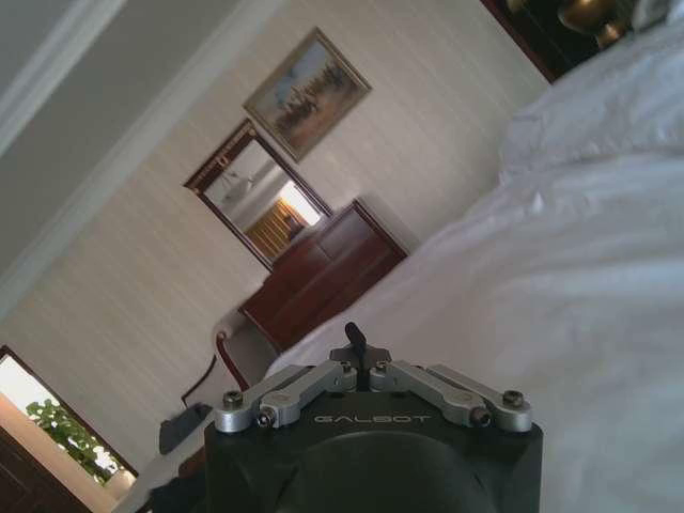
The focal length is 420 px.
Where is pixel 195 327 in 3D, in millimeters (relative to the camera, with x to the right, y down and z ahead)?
(-1211, 571, 3572)

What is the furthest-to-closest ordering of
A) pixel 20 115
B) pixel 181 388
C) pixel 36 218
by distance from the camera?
pixel 181 388 → pixel 36 218 → pixel 20 115

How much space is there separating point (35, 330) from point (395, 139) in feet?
11.59

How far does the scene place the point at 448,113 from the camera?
3.06 meters

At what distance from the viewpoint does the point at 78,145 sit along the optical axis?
290.8 centimetres

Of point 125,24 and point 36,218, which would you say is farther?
point 36,218

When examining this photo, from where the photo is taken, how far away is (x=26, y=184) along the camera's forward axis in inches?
110.76

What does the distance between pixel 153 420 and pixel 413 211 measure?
2.94 metres

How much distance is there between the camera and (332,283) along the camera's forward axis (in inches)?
115.06

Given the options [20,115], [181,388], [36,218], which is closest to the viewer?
[20,115]

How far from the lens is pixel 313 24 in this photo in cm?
304.3

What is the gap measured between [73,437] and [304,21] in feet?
16.37

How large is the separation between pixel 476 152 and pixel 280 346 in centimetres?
202.2

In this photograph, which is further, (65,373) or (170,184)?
(65,373)

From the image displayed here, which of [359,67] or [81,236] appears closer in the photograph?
[359,67]

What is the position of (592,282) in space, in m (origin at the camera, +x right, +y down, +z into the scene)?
(0.285, 0.025, 0.466)

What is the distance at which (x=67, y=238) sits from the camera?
3510mm

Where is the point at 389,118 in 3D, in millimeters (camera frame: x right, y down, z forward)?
(387, -1059, 3114)

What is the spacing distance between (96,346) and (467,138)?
355.6cm

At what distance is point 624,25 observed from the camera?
1704mm

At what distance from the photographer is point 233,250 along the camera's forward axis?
3.42m

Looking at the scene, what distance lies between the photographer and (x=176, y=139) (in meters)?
3.30

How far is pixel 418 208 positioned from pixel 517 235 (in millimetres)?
2497
